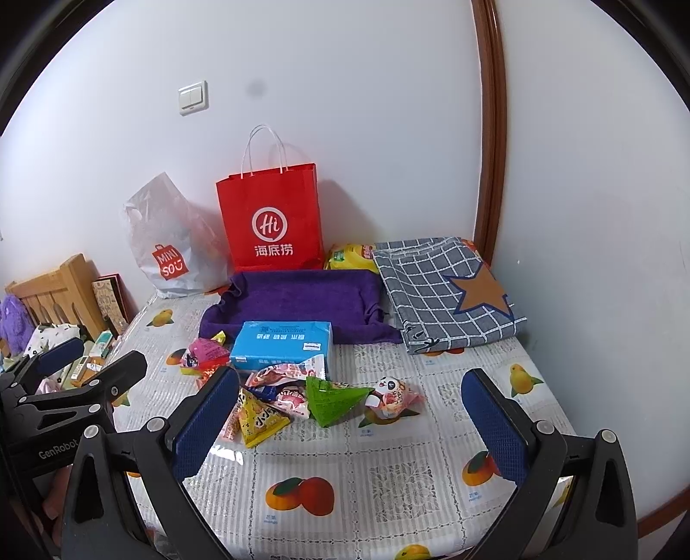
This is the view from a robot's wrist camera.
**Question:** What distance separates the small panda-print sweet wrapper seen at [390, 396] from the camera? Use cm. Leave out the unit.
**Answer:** 30.3

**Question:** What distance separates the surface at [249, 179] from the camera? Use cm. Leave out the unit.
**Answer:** 50.2

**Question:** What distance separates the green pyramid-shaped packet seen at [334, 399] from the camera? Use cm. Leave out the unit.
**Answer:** 31.6

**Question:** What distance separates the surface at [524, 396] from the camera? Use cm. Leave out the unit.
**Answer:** 33.6

